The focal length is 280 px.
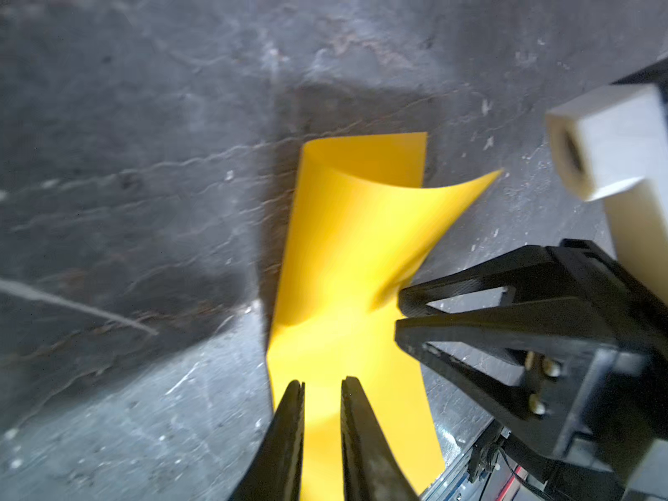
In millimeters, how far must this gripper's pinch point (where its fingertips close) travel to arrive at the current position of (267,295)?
41

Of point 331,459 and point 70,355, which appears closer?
point 70,355

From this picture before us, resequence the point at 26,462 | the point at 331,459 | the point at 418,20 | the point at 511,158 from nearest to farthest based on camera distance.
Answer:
the point at 26,462, the point at 418,20, the point at 331,459, the point at 511,158

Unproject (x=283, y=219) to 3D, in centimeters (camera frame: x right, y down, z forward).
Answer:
(-1.9, -1.1, 10.6)

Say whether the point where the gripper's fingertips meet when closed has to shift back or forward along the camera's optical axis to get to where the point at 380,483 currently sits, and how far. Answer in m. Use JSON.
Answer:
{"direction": "back", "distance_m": 0.037}

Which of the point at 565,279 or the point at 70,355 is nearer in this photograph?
the point at 70,355

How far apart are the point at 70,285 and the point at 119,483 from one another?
7.1cm

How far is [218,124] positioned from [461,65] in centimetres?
13.2

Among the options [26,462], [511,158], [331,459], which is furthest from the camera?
[511,158]

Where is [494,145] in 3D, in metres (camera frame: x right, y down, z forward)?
(0.110, -0.067, 0.193)

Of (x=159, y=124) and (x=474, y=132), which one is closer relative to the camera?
(x=159, y=124)

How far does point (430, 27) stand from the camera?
0.406 feet

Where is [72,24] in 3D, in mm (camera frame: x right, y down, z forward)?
(-58, -47, 57)

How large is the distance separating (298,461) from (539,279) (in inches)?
5.47

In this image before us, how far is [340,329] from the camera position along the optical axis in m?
0.15

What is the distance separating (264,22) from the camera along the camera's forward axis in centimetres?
8.1

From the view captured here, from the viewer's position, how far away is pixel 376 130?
122 millimetres

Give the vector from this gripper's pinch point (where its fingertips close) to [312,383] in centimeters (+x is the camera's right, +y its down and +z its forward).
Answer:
(-0.7, 1.6, 4.7)

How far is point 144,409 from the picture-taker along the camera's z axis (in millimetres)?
94

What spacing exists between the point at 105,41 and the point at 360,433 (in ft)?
0.35

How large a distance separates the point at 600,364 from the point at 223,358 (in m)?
0.14

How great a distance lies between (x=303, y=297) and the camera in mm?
121

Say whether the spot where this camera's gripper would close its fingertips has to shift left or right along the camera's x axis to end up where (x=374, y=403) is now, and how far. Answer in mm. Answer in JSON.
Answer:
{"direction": "right", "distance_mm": 30}

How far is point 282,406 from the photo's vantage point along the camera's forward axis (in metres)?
0.08

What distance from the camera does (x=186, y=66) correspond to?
0.07 meters

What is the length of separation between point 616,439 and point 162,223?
17.9cm

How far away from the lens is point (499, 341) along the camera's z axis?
4.80 inches
